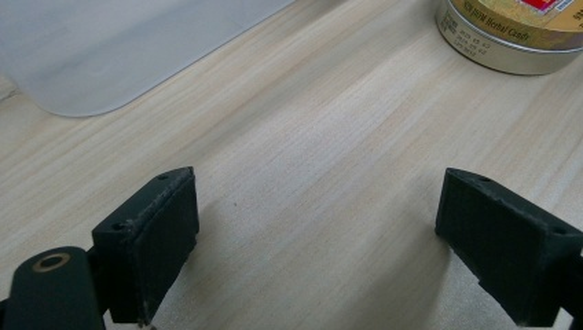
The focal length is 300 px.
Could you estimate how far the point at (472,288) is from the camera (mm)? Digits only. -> 96
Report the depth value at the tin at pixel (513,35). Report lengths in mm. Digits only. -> 122
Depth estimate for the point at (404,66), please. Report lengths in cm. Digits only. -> 14.0
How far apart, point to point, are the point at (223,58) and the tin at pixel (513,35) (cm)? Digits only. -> 12.6
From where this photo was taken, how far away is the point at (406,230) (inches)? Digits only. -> 4.1
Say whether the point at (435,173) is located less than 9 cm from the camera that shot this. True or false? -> False
